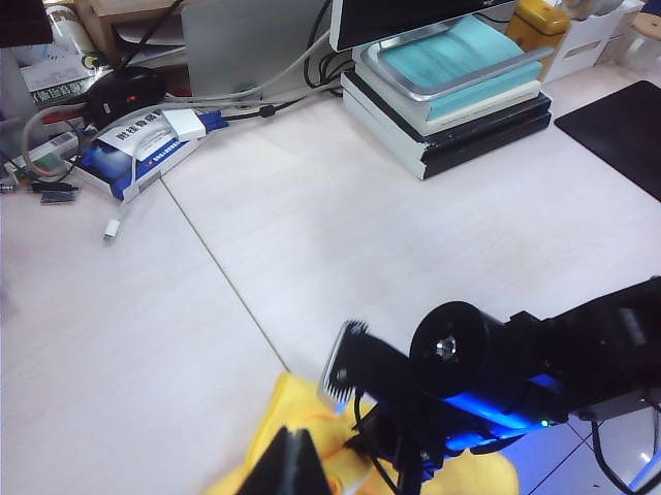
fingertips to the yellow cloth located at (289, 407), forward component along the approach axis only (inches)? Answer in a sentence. The yellow cloth located at (289, 407) lies ahead of the gripper tips, along the gripper axis, by 10.0 inches.
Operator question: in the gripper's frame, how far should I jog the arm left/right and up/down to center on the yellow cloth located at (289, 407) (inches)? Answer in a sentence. Move the gripper 1.6 inches to the left and 10.7 inches down.
